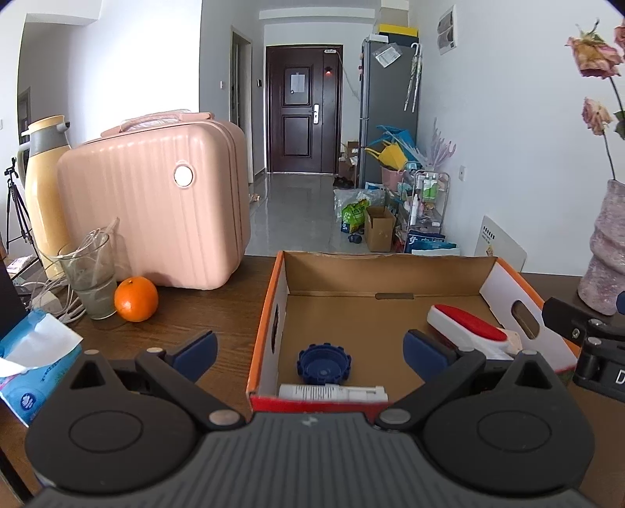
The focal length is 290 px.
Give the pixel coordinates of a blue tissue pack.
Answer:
(35, 352)

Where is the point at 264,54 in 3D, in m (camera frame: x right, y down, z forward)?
(-0.713, -3.146, 3.618)

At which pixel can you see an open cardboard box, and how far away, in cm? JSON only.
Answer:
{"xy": [385, 276], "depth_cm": 39.1}

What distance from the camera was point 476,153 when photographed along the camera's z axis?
4.404 feet

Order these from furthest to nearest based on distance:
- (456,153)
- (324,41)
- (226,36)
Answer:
(324,41) > (226,36) > (456,153)

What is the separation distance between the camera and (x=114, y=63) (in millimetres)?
1895

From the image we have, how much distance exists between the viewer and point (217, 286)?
392mm

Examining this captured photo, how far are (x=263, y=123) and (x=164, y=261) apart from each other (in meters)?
4.34

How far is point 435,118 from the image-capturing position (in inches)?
77.46

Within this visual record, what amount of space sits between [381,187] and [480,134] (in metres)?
1.36

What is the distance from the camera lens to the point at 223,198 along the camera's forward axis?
341mm

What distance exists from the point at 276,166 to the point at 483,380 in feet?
15.51

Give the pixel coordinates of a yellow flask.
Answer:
(43, 188)

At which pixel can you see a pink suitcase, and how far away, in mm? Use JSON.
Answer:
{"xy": [156, 199], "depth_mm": 326}

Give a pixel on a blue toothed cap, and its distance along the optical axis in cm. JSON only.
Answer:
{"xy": [324, 362], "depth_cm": 28.5}

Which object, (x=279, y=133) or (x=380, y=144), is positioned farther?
(x=279, y=133)

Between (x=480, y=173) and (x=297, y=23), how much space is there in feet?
12.63

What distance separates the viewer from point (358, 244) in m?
2.32

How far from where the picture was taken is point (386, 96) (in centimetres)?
240.1

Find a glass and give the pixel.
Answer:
(92, 278)

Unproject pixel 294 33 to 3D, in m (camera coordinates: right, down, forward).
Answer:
(-0.249, -3.395, 3.405)

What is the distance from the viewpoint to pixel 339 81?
3767mm

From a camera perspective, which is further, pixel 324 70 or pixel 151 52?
pixel 324 70
